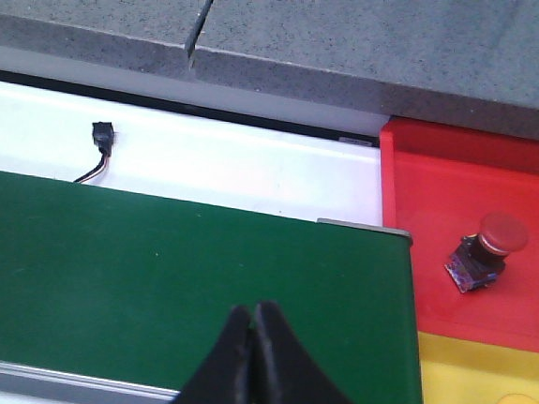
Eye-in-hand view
Question: Is the red button located at column 504, row 234 neither right of the centre nor in the exact middle of the photo?
Answer: no

Question: If this image were split down the middle into two tiles, which tile would lack the part of the yellow tray located at column 467, row 375, right or left?
Answer: left

